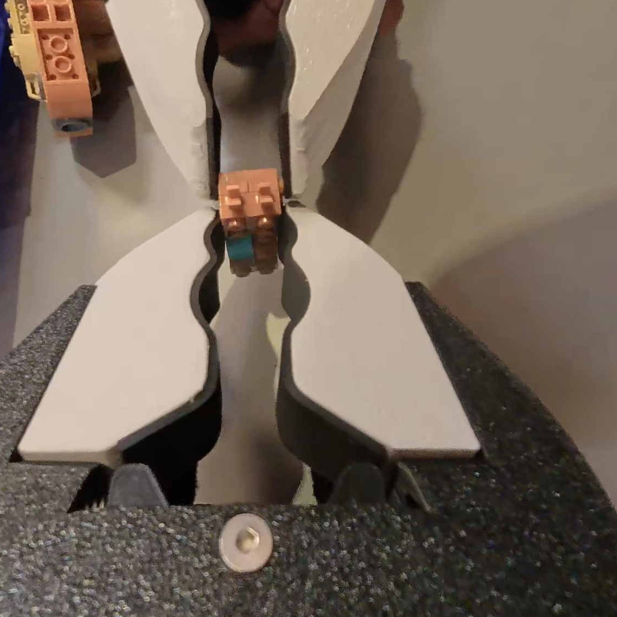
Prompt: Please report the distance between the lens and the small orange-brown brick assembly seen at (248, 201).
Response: 4 inches

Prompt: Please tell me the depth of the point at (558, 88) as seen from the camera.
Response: 7 inches

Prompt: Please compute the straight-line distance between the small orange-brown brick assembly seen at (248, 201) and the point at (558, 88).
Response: 6 inches

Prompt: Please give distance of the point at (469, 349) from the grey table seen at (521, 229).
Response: 4 inches

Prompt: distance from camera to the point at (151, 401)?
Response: 3 inches

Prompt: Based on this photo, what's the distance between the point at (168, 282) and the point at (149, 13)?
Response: 3 inches

